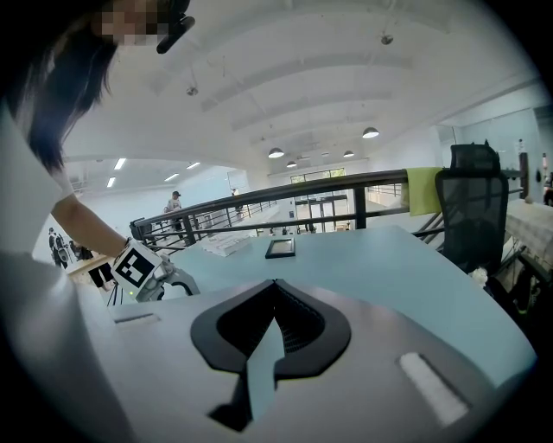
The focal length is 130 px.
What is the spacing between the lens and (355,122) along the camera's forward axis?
12.476ft

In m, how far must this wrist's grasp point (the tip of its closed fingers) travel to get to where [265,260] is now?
0.381

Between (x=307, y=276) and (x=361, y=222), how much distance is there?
54.6 cm

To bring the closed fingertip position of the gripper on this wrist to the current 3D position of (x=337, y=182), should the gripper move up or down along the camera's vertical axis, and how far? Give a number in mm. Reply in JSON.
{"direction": "up", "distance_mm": 223}

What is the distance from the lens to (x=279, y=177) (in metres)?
6.336

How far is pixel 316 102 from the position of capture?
10.029 ft

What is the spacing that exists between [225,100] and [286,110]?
5.878ft

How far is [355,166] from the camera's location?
5.424 m

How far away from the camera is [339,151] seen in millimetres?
5263

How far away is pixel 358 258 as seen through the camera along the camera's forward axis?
368 millimetres

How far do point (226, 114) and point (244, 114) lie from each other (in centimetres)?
53.6

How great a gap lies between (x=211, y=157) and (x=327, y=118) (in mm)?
4065

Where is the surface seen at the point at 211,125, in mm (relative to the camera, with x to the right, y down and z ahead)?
(-1900, -2575, 3116)

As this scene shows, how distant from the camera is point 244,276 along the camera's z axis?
0.390 meters

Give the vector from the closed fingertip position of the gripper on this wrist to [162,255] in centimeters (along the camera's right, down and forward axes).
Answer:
(-22.5, 3.0, 10.1)

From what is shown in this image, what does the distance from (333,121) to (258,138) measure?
9.430ft

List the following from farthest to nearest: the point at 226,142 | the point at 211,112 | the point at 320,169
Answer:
the point at 320,169
the point at 226,142
the point at 211,112

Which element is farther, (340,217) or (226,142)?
(226,142)

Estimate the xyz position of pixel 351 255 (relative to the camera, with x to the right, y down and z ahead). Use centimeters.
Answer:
(24.6, 13.7, 39.2)

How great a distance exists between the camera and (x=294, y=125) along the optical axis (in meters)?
4.179

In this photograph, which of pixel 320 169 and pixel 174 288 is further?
pixel 320 169

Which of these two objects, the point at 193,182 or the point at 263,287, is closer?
the point at 263,287

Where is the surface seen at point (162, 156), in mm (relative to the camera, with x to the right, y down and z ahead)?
(-2777, -1415, 2427)

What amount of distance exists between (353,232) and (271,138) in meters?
5.027

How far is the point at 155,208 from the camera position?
4137 millimetres

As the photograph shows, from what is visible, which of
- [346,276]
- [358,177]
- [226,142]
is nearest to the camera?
[346,276]

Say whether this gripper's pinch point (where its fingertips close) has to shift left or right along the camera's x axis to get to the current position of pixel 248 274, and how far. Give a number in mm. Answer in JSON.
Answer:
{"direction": "left", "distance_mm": 86}
